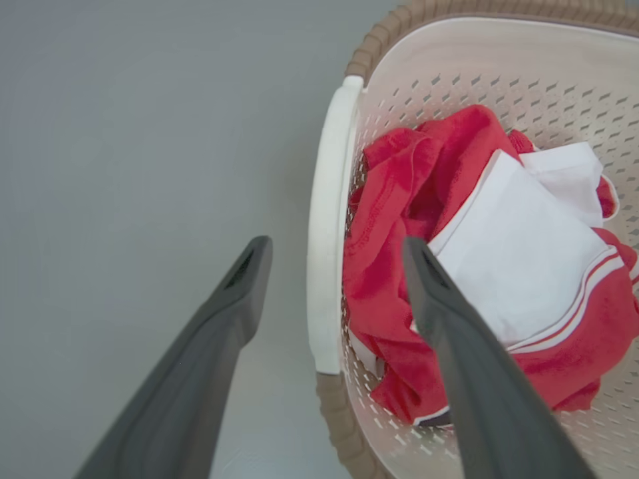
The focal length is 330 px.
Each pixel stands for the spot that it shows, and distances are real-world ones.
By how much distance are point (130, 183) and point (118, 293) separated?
0.258 feet

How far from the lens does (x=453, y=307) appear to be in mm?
67

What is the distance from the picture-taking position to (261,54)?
0.822 feet

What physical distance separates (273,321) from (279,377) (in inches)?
1.46

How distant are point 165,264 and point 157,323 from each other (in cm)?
4.0

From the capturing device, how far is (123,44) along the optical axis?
245 mm

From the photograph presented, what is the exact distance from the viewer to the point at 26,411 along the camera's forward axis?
20.7cm

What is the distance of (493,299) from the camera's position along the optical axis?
172 millimetres

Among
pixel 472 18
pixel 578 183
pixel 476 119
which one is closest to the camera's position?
pixel 472 18

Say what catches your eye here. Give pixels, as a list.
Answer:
- white side handle (327, 219)

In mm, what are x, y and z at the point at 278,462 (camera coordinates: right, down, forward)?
(-27, 146, 212)

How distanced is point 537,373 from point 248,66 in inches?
11.40

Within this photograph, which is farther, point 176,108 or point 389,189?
point 176,108

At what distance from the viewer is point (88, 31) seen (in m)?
0.246

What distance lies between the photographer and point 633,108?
0.185m

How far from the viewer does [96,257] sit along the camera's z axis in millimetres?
222

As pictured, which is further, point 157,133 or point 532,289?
point 157,133

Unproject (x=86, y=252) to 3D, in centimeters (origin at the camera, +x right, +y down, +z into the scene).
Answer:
(-16.2, 0.9, 22.3)
